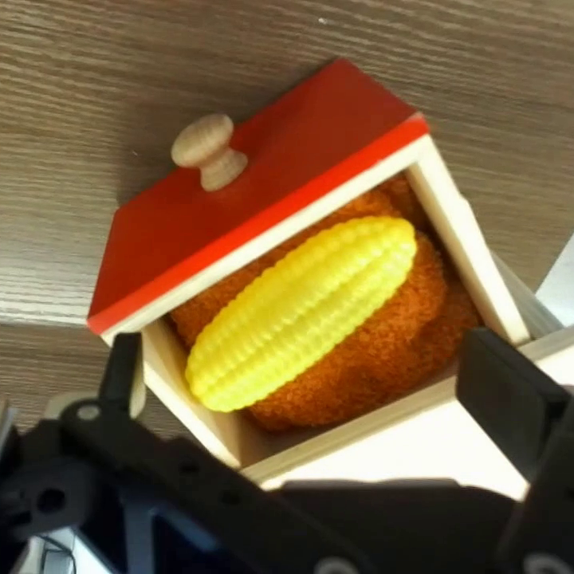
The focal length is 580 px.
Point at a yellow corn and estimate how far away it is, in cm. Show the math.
Location: (327, 285)
Endpoints: (197, 397), (403, 219)
Size in the image = sqrt((403 - 197)**2 + (397 - 219)**2) = 272 px
Real size ~ 9.3 cm
Distance = focal length * real size / size in the image = 580 * 9.3 / 272 = 19.8 cm
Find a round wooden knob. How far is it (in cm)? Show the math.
Location: (202, 152)
Endpoints: (191, 123), (230, 181)
Size in the image = sqrt((230 - 191)**2 + (181 - 123)**2) = 70 px
Real size ~ 2.5 cm
Distance = focal length * real size / size in the image = 580 * 2.5 / 70 = 20.7 cm
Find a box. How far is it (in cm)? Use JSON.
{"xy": [337, 136], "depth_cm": 17.6}
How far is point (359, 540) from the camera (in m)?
0.083
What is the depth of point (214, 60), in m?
0.233
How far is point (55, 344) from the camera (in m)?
0.310
